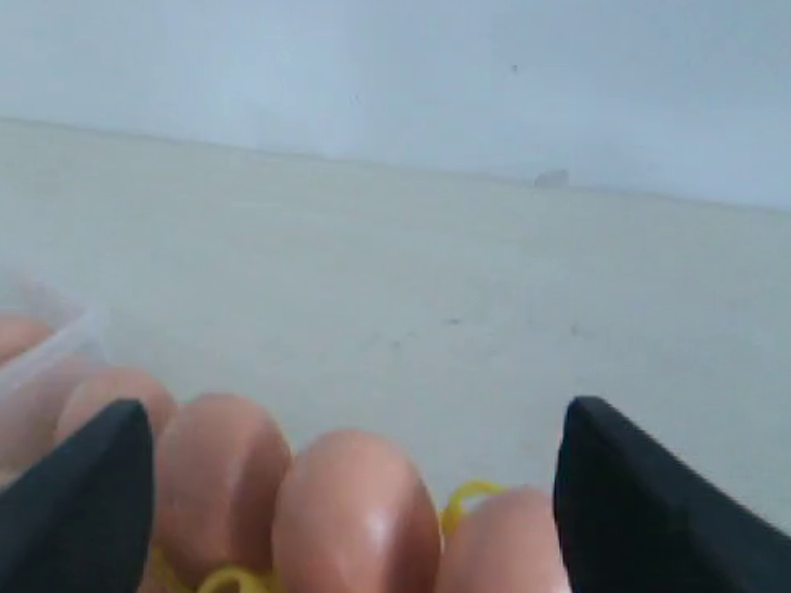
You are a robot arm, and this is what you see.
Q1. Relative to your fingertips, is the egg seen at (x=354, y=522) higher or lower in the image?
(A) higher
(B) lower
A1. B

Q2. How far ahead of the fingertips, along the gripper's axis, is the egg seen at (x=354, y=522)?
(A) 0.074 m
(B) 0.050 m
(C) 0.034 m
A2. B

